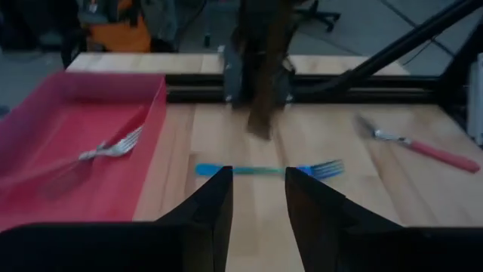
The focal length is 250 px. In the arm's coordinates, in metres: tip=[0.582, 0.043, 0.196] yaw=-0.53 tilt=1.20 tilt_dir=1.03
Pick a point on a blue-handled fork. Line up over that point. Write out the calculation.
Blue-handled fork: at (263, 169)
Where the gripper would land: below the image
Error right in the image ≈ 0.021 m
Error up in the image ≈ 0.166 m
Image right, in the arm's axes = (cos(yaw), sin(yaw)) = (cos(-0.53), sin(-0.53)) = (0.863, -0.506)
Image up, in the arm's axes = (-sin(yaw), cos(yaw)) = (0.506, 0.863)
Move = error right × image right + error up × image up = 0.021 × (0.863, -0.506) + 0.166 × (0.506, 0.863) = (0.102, 0.133) m
Target = tip + move = (0.582, 0.043) + (0.102, 0.133) = (0.684, 0.176) m
Length of the move = √(0.102² + 0.133²) = 0.168 m
Already lined up (within 0.02 m)? 0.168 ≥ 0.02, so no
